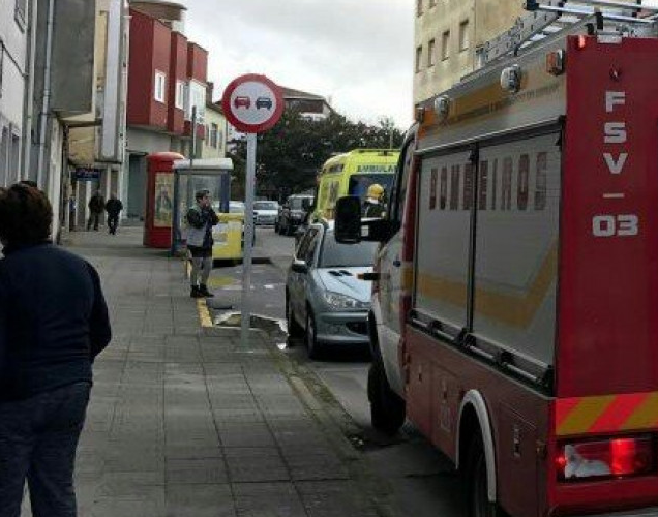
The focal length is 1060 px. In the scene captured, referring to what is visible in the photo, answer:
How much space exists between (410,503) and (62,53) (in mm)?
15641

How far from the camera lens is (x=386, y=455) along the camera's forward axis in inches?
300

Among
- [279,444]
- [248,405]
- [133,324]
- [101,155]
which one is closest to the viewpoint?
[279,444]

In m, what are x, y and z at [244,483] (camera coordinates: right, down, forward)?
(-0.52, 1.39, 6.55)

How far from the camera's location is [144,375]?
10.4m

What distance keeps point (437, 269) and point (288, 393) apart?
393 cm

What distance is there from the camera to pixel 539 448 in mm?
4131

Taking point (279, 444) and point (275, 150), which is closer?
point (279, 444)

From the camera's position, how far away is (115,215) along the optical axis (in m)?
40.2

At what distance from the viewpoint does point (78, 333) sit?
13.5 feet

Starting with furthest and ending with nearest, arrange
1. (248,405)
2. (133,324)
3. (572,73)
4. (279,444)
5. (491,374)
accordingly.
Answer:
(133,324)
(248,405)
(279,444)
(491,374)
(572,73)

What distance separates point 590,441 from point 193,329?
415 inches

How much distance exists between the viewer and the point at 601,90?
4.06 m

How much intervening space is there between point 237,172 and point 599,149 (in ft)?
231

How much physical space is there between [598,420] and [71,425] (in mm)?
2038

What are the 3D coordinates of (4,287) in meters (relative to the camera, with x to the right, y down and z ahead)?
(-1.20, 0.11, 3.96)

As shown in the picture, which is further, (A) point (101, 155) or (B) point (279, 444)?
(A) point (101, 155)

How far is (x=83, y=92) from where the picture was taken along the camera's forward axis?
68.1 feet

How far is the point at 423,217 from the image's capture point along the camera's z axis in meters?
6.49

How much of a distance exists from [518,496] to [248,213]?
8.21 metres

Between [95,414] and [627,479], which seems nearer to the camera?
[627,479]

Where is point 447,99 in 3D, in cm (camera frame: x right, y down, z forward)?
(65, -87, 583)

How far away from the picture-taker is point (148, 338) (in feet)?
43.1
